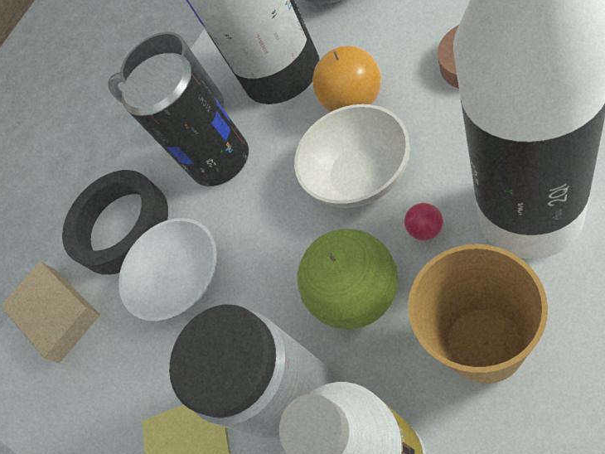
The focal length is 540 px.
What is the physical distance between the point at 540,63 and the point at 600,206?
0.21m

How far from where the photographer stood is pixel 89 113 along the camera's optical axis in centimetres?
221.0

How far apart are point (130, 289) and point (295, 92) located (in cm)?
25.2

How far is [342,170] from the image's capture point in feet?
1.61

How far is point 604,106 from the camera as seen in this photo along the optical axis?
0.903 feet

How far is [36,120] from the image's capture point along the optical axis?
2.31m

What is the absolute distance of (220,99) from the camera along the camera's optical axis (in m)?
0.58

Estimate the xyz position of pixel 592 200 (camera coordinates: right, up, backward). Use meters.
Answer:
(0.218, 0.020, -0.404)

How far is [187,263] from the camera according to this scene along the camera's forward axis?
0.50 meters

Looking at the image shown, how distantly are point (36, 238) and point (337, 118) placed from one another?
1792mm

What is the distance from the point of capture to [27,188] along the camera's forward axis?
212.6 centimetres

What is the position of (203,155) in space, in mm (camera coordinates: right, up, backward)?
(-90, 65, -492)

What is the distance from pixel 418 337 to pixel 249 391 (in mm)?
102

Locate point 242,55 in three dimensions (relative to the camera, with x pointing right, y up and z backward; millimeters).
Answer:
(-56, 160, -506)

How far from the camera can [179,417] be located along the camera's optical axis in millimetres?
436

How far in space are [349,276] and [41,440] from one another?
0.32 m

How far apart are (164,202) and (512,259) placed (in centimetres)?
34.8

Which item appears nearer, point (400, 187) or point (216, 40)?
point (400, 187)

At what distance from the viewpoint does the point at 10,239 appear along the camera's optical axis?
79.64 inches

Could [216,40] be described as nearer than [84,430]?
No
